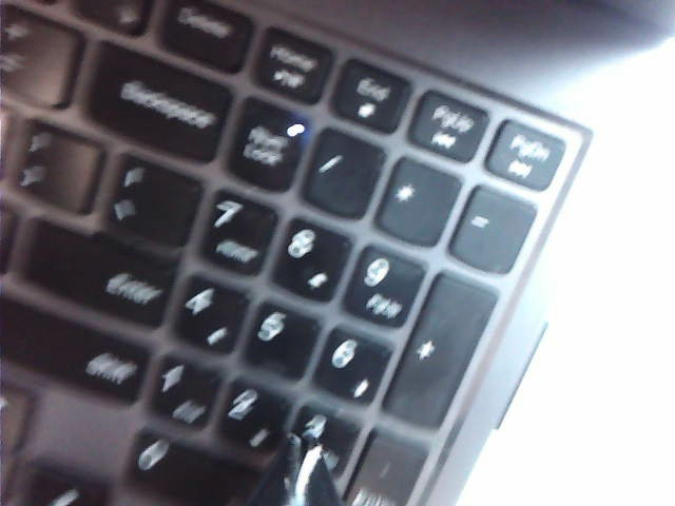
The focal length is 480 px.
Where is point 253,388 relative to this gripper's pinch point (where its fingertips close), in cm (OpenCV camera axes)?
(-1.1, -0.7, 0.9)

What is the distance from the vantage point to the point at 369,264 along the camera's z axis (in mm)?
97

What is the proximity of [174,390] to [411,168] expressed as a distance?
0.228ft

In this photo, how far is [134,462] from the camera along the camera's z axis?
0.109 m

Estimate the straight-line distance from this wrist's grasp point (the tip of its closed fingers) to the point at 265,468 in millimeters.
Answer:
19

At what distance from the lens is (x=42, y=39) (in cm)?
8.9

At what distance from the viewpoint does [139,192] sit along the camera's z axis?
0.095 metres

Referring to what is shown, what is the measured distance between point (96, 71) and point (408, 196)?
0.207ft

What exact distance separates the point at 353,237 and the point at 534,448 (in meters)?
0.075

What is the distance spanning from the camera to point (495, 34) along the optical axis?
8.6 cm

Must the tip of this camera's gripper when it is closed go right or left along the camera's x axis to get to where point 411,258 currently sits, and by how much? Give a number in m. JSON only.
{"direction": "right", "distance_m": 0.023}

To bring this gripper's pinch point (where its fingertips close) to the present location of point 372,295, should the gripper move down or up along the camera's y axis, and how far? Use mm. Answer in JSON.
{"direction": "up", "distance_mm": 28}

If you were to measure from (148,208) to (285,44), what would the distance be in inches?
1.63

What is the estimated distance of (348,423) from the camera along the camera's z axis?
10.6 centimetres

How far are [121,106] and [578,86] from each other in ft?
0.277

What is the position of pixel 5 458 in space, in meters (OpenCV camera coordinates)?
(-0.078, 0.047, 0.109)

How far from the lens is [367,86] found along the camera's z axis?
8.9 cm

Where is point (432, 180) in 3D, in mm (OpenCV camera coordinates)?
(17, -14, 93)

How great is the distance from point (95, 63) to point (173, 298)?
0.047 metres

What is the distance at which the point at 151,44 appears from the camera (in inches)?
3.47

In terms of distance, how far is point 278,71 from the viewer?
0.089 m

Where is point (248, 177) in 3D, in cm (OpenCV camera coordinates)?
(-1.9, -1.5, 9.4)
